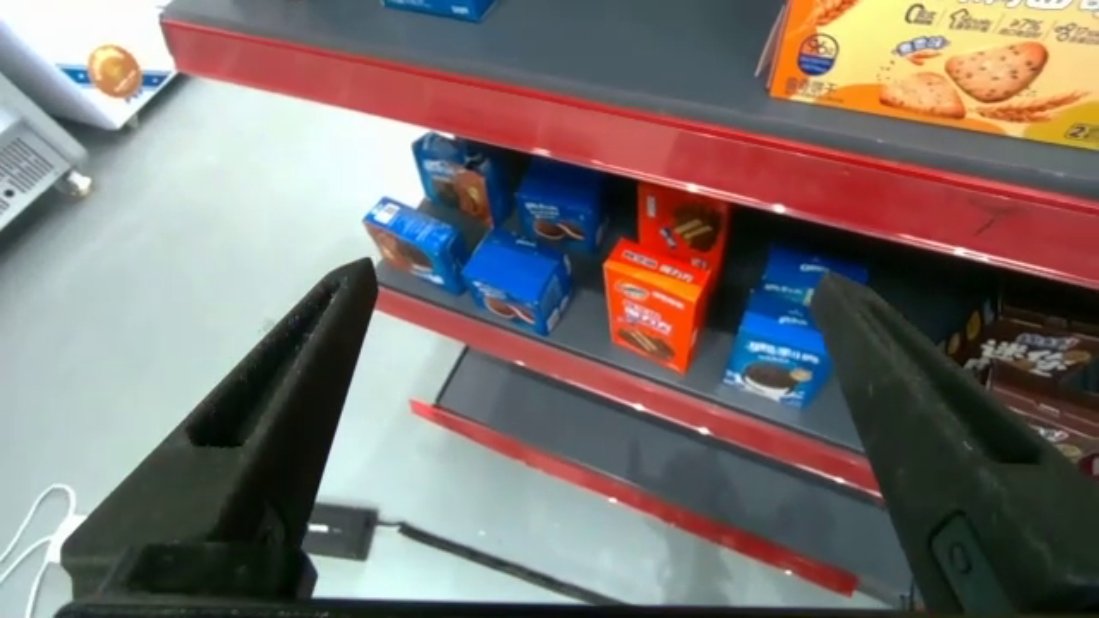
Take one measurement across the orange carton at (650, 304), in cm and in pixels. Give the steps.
True size ≈ 10.6 cm
Endpoints: (606, 287), (701, 324)
Size in pixels = √((701 − 606)² + (324 − 287)²) = 102 px
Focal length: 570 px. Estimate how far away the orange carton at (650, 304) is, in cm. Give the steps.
Distance from the camera = focal length × true size ÷ size in pixels = 570 × 10.6 ÷ 102 = 59.2 cm
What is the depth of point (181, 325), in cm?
152.4
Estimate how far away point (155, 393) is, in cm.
143.6
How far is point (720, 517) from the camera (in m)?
1.009
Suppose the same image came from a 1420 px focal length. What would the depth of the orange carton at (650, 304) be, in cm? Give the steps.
Distance from the camera = focal length × true size ÷ size in pixels = 1420 × 10.6 ÷ 102 = 147.6 cm
